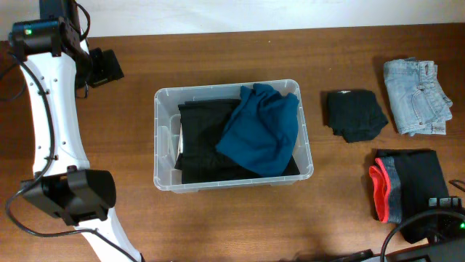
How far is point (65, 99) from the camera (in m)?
0.49
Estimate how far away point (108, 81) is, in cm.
68.9
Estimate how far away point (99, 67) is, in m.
0.67
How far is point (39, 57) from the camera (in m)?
0.48
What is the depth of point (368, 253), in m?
0.71
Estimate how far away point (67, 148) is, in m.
0.47
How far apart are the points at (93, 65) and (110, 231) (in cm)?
32.0
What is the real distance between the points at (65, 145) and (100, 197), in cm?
9.3
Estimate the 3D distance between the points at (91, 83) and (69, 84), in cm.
16.5
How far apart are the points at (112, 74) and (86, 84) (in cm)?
5.7
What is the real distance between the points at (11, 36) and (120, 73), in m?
0.22
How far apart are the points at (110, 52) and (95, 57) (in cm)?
4.2
